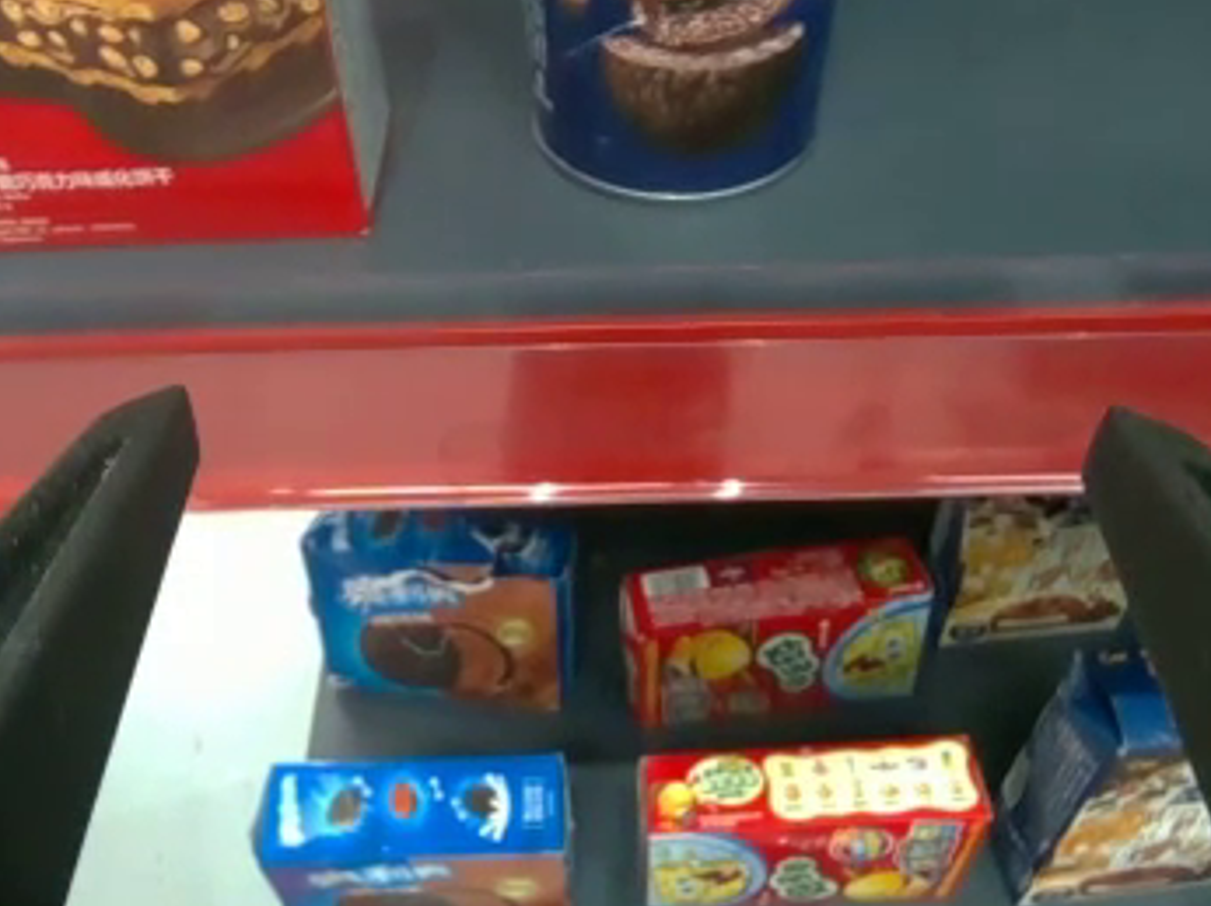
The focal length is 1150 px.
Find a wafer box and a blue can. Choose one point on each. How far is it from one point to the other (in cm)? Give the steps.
Wafer box: pixel (113, 36), depth ≈ 22.2 cm
Blue can: pixel (694, 19), depth ≈ 22.7 cm
Offset across the image ≈ 11.3 cm
Depth offset = 22.7 - 22.2 = 0.5 cm
Distance = √(offset across the image² + depth offset²) = √(11.3² + 0.5²) = 11.3 cm
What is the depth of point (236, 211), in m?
0.251
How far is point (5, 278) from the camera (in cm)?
25.3
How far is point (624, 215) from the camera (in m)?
0.254
